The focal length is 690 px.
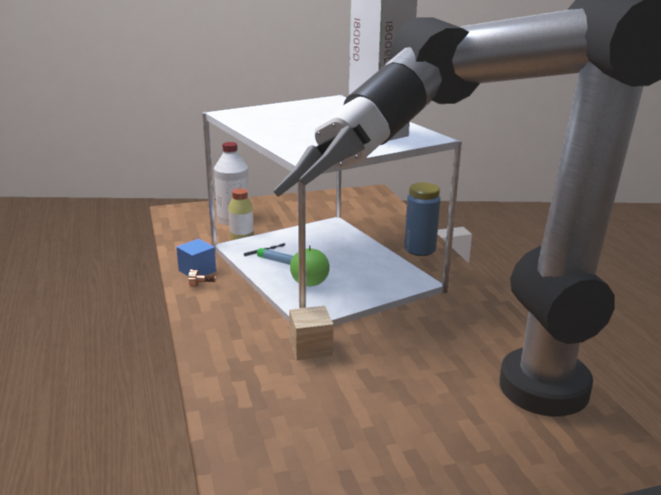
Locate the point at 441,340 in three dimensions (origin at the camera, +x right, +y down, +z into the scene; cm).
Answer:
(16.9, 14.2, 105.8)

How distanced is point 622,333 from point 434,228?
1.771 m

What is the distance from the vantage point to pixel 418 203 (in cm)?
127.2

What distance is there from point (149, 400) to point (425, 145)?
5.323 feet

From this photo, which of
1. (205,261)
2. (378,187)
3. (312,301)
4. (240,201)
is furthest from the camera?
(378,187)

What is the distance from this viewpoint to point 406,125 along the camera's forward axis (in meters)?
1.088

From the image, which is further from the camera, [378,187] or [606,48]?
[378,187]

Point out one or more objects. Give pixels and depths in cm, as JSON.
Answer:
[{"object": "bottle", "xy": [240, 215], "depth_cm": 134.7}, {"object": "cube", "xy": [196, 257], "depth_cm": 121.2}, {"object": "bolt", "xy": [197, 278], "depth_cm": 119.3}]

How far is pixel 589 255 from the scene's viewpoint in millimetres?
824

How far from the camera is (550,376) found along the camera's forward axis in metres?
0.897

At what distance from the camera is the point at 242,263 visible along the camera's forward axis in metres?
1.257

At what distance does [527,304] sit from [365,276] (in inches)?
15.17

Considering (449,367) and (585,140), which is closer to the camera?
(585,140)

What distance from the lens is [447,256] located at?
1.161 meters

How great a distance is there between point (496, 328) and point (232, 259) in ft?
1.603

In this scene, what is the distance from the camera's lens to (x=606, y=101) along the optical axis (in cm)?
74.8

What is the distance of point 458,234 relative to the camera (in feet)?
8.894

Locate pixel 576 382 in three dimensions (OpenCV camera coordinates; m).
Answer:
(0.321, 0.177, 0.907)
